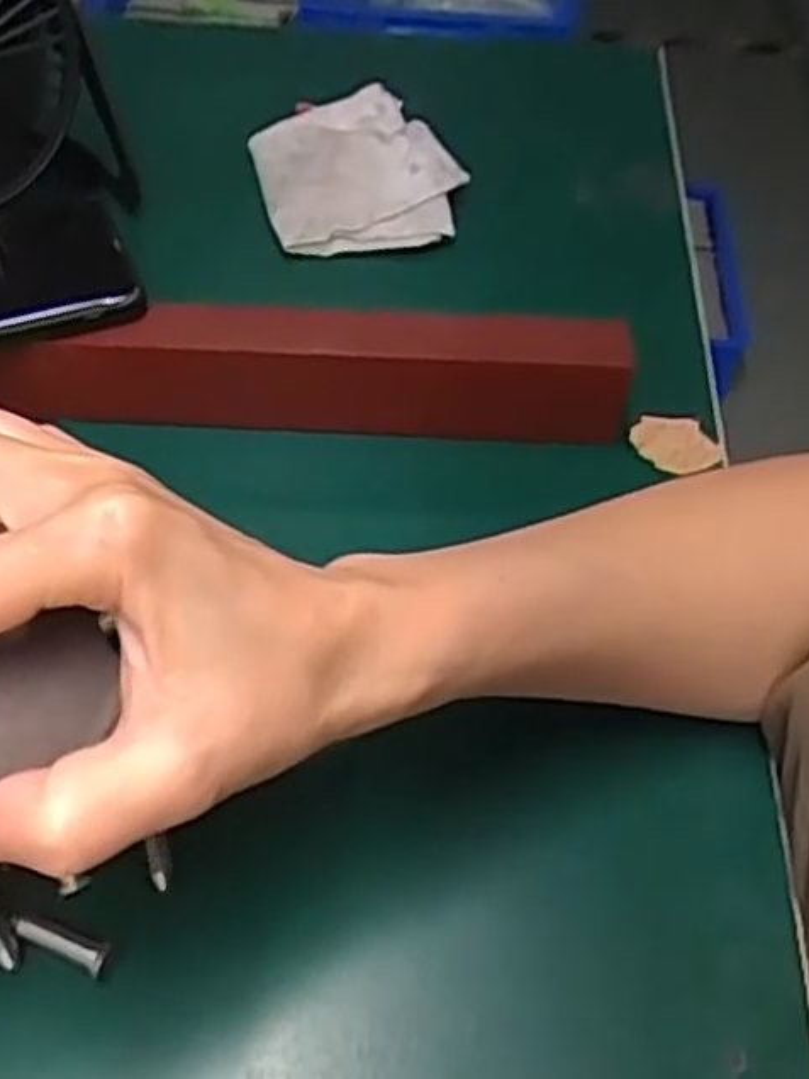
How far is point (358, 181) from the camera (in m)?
0.496
